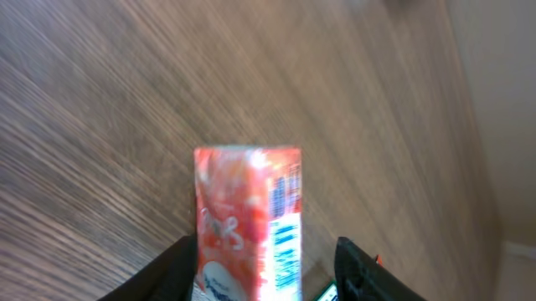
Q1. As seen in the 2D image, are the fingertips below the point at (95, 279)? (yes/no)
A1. No

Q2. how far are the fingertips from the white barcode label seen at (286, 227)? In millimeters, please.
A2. Approximately 12 millimeters

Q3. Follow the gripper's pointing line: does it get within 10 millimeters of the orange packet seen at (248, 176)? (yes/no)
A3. No

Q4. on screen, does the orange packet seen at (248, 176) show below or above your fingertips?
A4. Above

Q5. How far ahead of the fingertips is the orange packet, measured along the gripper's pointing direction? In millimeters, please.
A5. Approximately 13 millimeters

